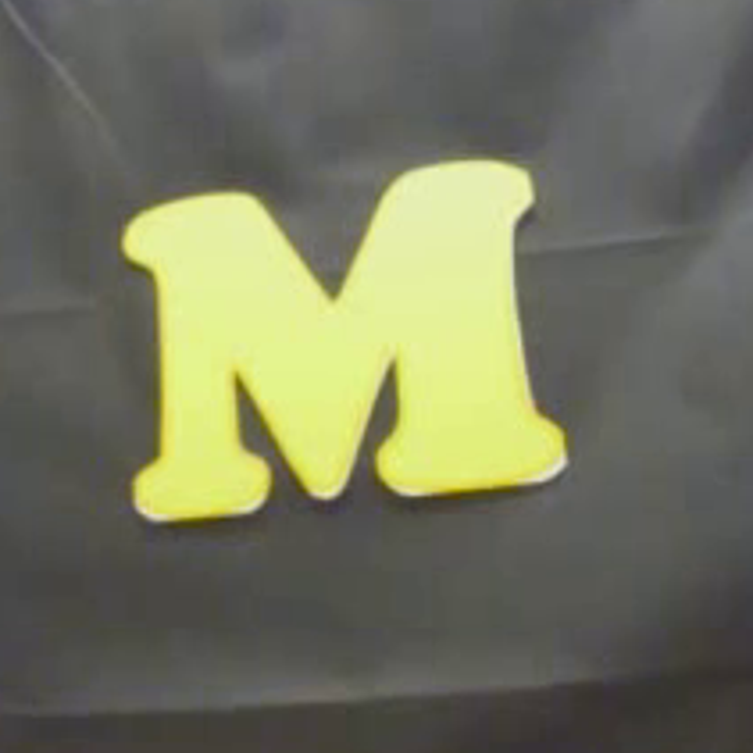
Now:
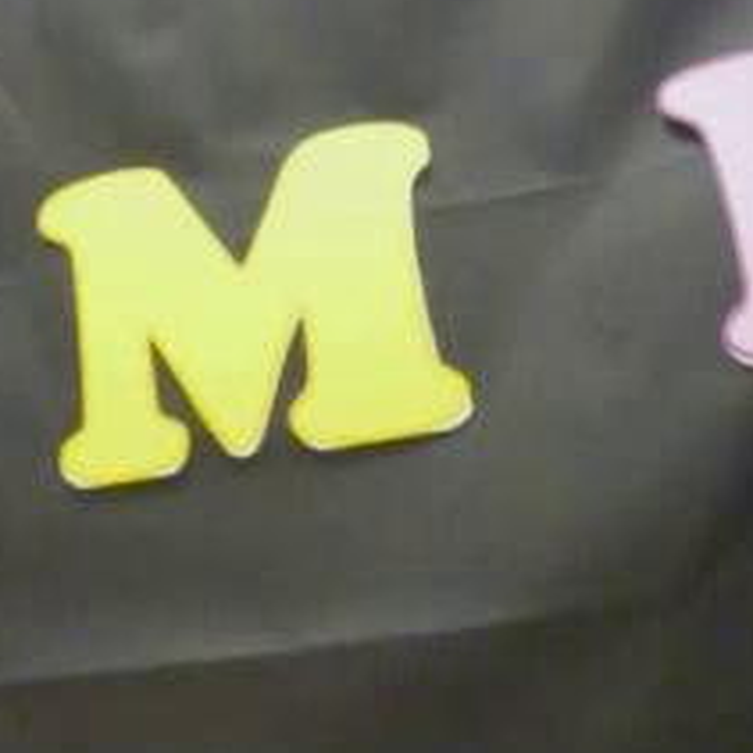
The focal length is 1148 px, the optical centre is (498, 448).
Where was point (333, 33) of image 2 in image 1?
[437, 64]
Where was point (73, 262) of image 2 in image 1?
[157, 286]
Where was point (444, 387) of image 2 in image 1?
[538, 437]
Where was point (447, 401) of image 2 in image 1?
[541, 452]
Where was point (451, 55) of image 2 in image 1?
[558, 94]
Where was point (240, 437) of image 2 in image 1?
[324, 477]
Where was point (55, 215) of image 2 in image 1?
[140, 236]
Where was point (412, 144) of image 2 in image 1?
[514, 184]
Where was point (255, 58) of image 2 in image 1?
[355, 86]
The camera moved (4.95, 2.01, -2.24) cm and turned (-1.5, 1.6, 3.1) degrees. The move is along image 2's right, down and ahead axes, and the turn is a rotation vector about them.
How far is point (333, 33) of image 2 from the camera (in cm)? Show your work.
Match in image 1: (437, 64)
Lens distortion: too large to triangulate
Depth by eye ≈ 94.6 cm
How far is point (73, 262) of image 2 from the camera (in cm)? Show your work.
Match in image 1: (157, 286)
Lens distortion: too large to triangulate
Depth by eye ≈ 93.3 cm
